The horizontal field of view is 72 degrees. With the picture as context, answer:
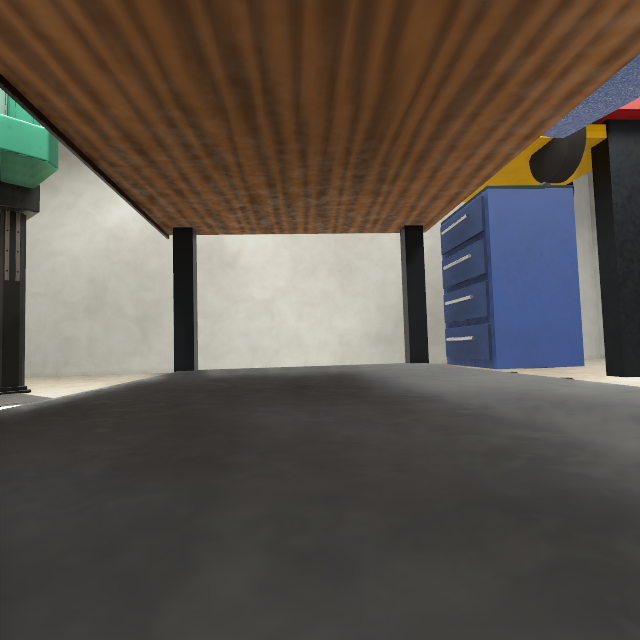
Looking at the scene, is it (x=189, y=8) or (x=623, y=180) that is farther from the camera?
(x=623, y=180)

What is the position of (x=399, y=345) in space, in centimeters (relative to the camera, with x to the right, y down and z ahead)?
(139.5, 44.8, 776.1)

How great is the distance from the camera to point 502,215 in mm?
2947

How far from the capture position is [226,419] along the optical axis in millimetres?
443

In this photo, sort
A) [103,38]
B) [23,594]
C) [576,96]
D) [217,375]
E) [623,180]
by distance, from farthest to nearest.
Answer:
1. [623,180]
2. [217,375]
3. [576,96]
4. [103,38]
5. [23,594]

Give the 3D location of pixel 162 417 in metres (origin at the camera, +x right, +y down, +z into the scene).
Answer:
(-0.167, 0.103, 0.469)

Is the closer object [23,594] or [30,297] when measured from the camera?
[23,594]

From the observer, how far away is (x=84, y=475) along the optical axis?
0.835 ft

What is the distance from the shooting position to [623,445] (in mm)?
288

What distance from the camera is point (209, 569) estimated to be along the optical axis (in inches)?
5.56

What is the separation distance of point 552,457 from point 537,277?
299.9cm

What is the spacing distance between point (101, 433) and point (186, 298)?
122.0 cm

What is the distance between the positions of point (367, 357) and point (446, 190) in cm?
652.6

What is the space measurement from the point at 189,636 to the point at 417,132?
968mm

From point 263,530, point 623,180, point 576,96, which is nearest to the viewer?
point 263,530

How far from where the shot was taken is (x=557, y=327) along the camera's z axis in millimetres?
2927

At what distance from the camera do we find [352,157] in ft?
3.397

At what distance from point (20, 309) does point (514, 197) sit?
285.3cm

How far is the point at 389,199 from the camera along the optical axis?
134.3 centimetres

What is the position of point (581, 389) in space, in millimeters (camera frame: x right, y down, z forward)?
(363, 97, 614)

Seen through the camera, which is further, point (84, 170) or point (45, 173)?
point (84, 170)

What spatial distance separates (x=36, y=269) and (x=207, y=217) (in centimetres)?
736.5

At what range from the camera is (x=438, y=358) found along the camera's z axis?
779.9 cm
